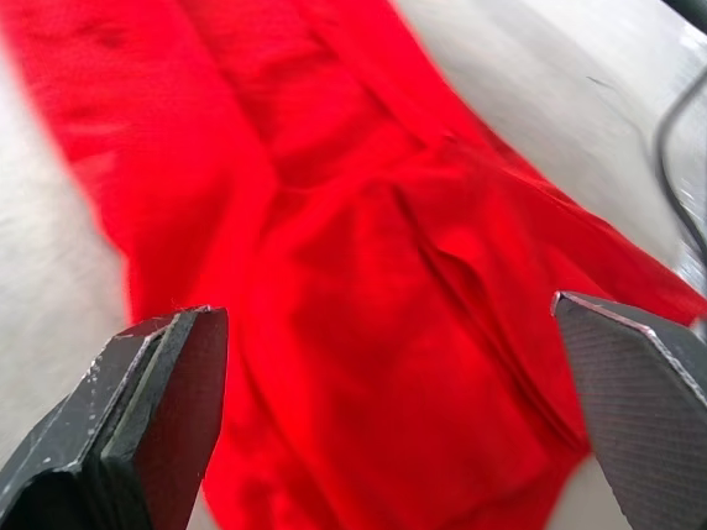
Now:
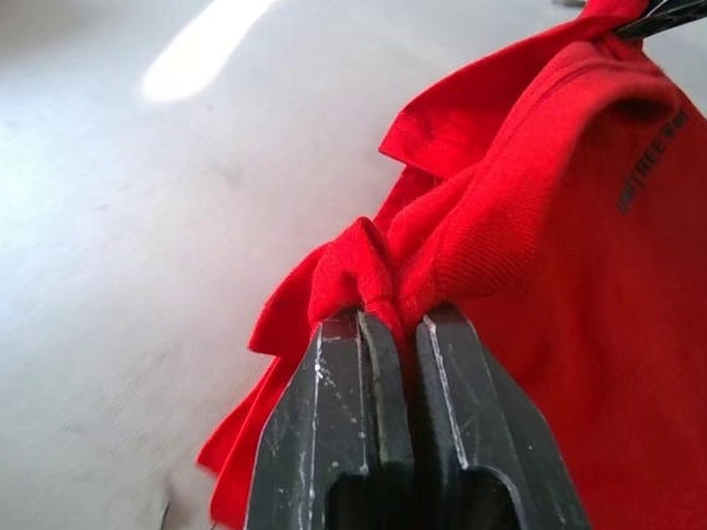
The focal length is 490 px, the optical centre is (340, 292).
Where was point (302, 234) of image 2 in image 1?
out of view
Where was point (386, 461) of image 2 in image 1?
on the gripper
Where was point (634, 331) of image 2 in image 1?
out of view
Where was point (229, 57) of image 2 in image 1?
out of view
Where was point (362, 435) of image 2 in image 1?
on the gripper
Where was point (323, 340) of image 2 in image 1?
on the gripper
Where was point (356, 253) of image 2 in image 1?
moved
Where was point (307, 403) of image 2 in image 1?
on the gripper
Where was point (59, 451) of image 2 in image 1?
out of view
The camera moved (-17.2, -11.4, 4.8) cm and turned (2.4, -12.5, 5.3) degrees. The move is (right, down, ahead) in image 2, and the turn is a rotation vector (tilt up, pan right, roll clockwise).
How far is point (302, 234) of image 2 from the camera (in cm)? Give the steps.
Same point in image 1: out of view, so can't triangulate
Depth by eye ≈ 17.1 cm
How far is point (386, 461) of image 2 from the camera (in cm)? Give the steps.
Same point in image 1: it moves with the camera, so can't triangulate
Depth by eye ≈ 5.8 cm
